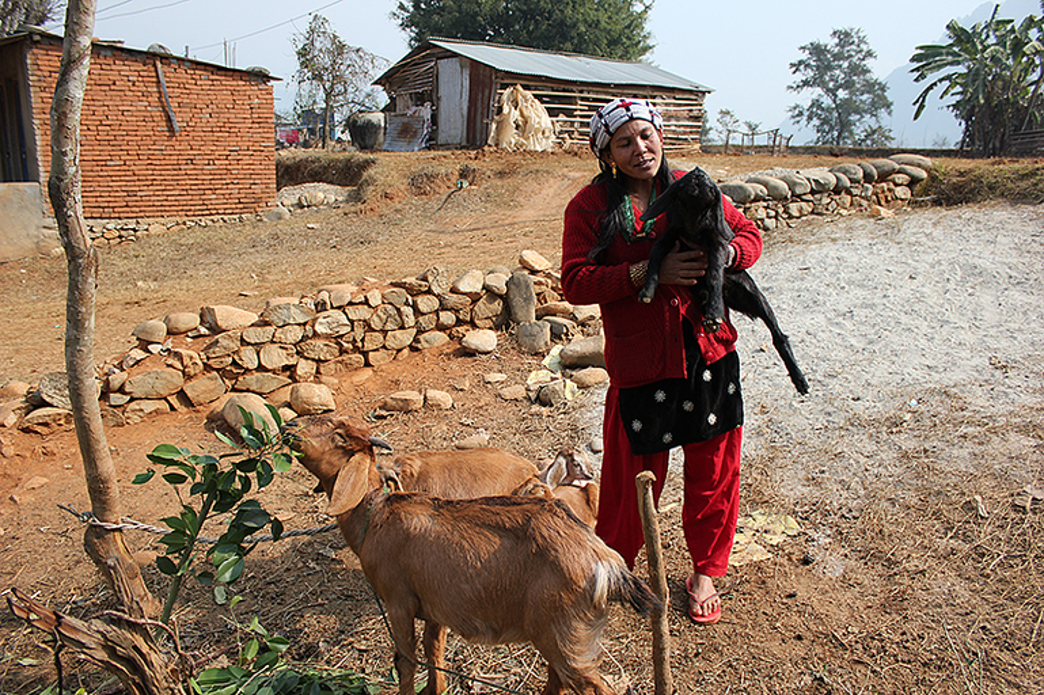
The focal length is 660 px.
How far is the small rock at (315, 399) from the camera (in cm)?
568.0
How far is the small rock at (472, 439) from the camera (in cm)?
495.7
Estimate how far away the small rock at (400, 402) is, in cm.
565.2
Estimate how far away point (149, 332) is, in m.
5.82
